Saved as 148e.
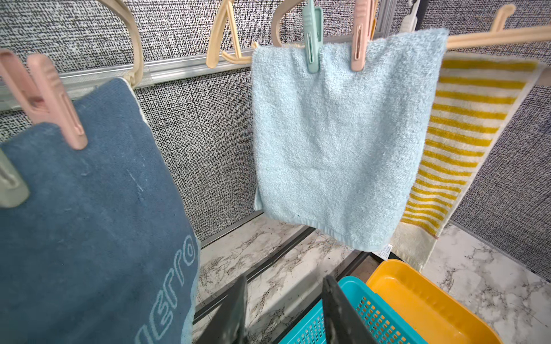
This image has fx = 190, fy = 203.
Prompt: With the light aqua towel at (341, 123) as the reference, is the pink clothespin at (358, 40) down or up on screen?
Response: up

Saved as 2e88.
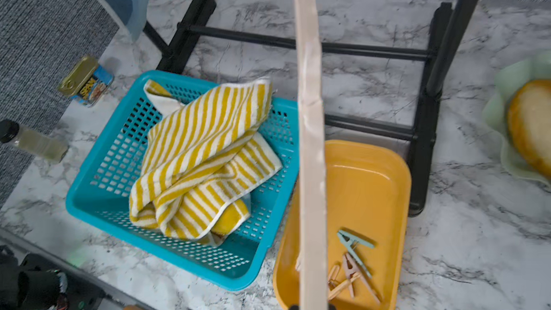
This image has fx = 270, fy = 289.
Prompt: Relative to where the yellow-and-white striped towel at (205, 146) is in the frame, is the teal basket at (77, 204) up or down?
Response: down

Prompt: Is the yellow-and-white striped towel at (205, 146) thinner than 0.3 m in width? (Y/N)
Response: Y

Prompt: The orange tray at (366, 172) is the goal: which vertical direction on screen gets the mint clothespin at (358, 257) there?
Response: up

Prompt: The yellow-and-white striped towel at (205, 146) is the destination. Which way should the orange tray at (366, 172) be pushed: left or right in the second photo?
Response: left

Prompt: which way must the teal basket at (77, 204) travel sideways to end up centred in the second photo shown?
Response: right

